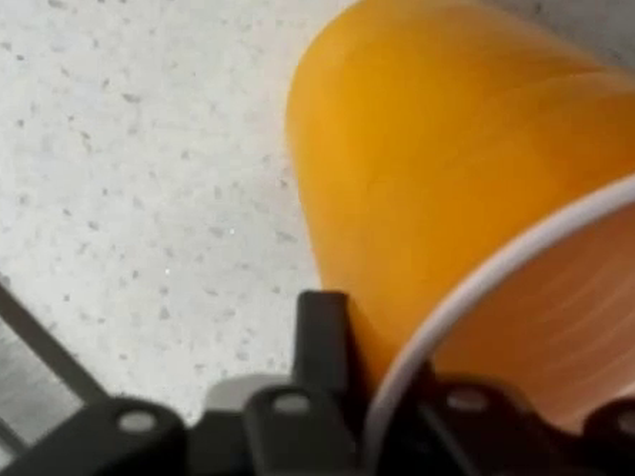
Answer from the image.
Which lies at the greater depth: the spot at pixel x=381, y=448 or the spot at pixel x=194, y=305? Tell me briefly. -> The spot at pixel x=194, y=305.
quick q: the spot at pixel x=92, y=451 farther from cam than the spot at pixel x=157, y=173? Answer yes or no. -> No
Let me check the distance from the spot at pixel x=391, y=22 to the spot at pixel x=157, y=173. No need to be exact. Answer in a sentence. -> They're about 73 mm apart.
